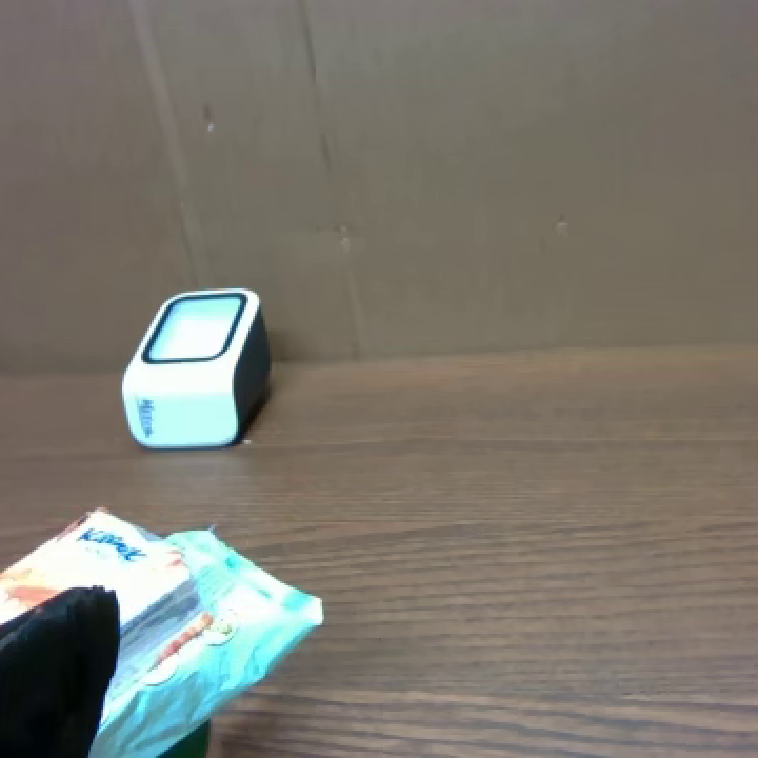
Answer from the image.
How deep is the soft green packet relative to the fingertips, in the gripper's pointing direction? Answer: Approx. 8.6cm
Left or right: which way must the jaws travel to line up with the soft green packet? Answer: Left
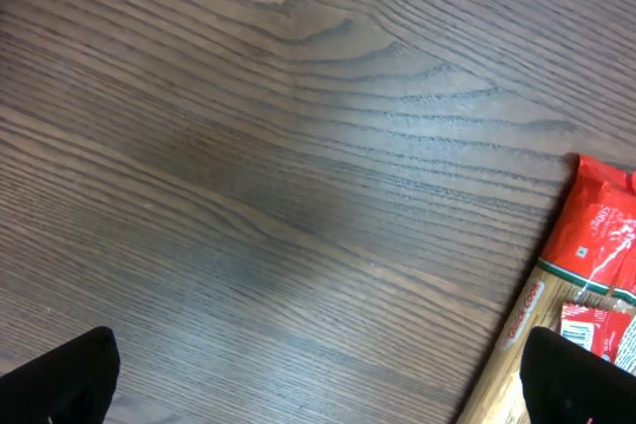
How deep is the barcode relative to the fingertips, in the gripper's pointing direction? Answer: Approx. 9.3cm
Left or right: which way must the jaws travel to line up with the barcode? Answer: Right
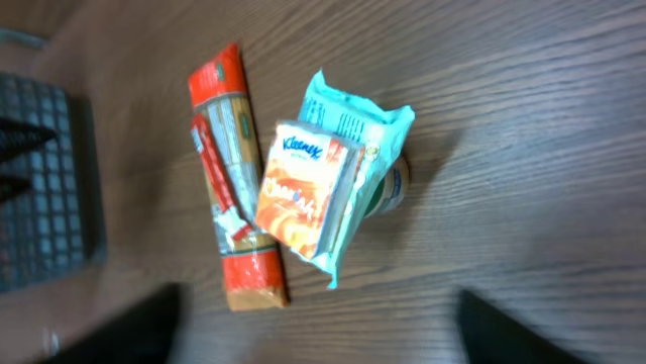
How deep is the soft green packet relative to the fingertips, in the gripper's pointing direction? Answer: Approx. 12.8cm
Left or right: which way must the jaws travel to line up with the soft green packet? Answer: Right
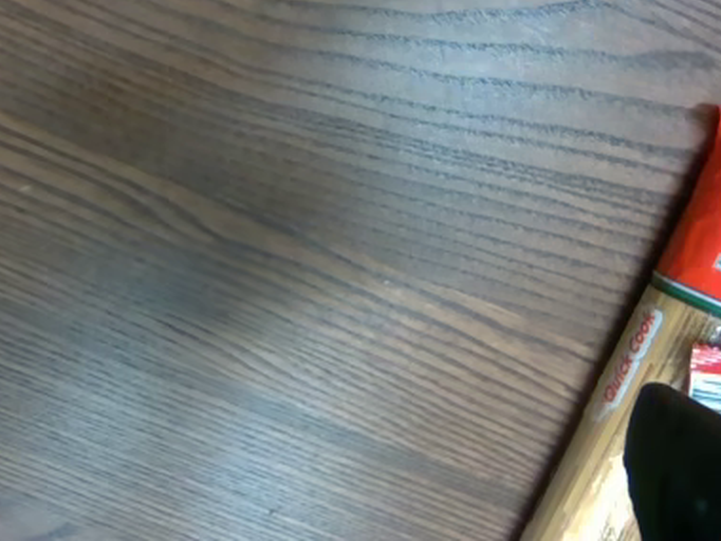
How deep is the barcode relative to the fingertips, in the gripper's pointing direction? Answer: Approx. 9.3cm
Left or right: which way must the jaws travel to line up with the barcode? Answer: Right
